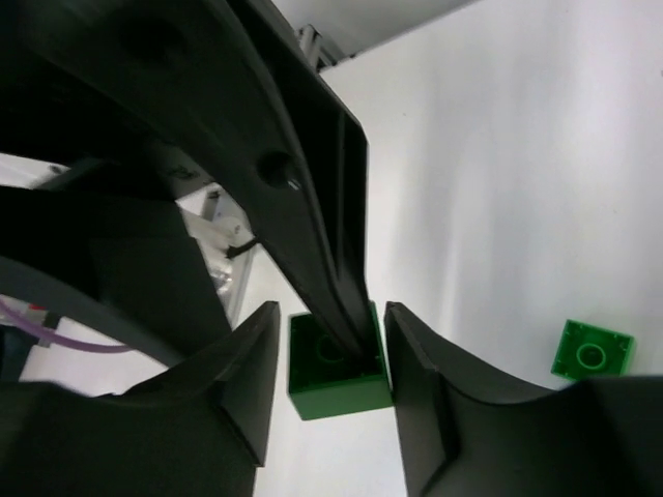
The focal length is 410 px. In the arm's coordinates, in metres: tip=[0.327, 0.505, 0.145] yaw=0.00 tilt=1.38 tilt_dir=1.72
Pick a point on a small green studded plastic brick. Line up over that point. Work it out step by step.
Small green studded plastic brick: at (332, 378)
Where the gripper would land: (476, 376)
Gap right in the image: about 0.006 m (measured parallel to the ground, though from here the point appears left of the landing spot)
Gap up in the image: about -0.025 m
Image right, in the arm's axes = (cos(yaw), sin(yaw)) = (cos(0.00), sin(0.00)) = (1.000, 0.000)
Image up, in the arm's axes = (-sin(yaw), cos(yaw)) = (0.000, 1.000)
Move = gap right * image right + gap up * image up = 0.006 * (1.000, 0.000) + (-0.025) * (0.000, 1.000) = (0.006, -0.025) m
Goal = tip + move = (0.327, 0.505) + (0.006, -0.025) = (0.333, 0.480) m
Distance to move = sqrt(0.006^2 + (-0.025)^2) = 0.026 m
Already lined up (within 0.02 m)? 0.026 >= 0.02, so no
